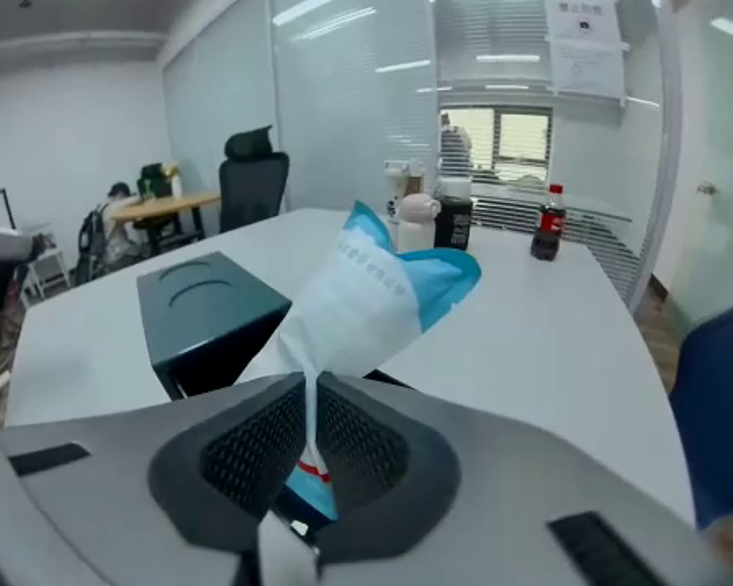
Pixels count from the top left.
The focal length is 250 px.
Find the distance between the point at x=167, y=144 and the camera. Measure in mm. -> The point at x=167, y=144 sits about 2207 mm away.
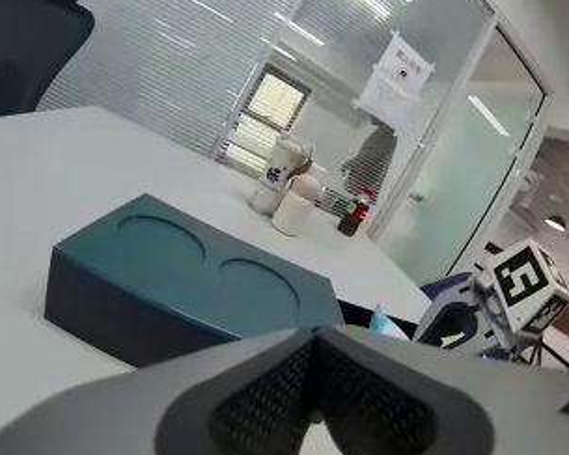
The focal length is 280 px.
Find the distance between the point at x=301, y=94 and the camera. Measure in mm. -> The point at x=301, y=94 sits about 1302 mm away.
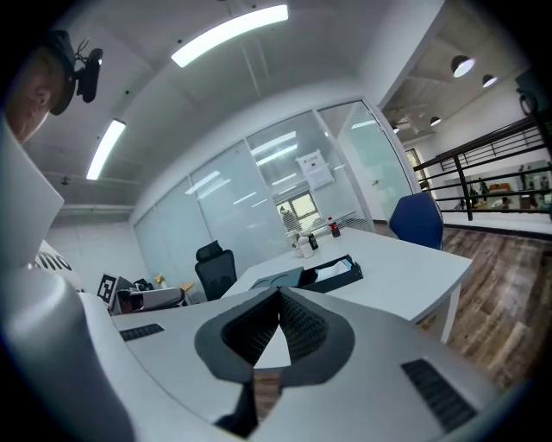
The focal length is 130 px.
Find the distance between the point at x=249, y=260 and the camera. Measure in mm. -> The point at x=249, y=260 sits about 1777 mm away.
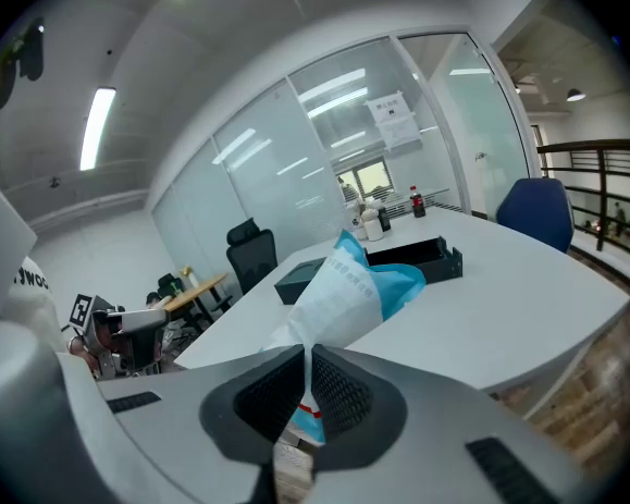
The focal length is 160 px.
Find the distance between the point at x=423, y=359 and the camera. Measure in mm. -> The point at x=423, y=359 sits about 162 mm away.
